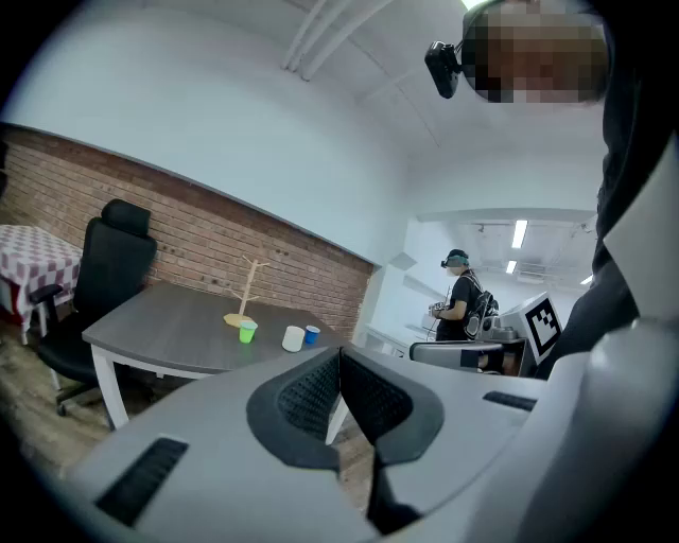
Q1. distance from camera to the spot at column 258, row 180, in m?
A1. 0.980 metres

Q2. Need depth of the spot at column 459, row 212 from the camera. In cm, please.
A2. 144.0 centimetres

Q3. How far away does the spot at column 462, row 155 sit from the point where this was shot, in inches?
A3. 57.3 inches

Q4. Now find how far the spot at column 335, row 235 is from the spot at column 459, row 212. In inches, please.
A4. 53.6 inches

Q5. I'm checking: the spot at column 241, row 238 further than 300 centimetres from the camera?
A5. no

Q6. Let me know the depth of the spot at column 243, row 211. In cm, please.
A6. 106.7 centimetres

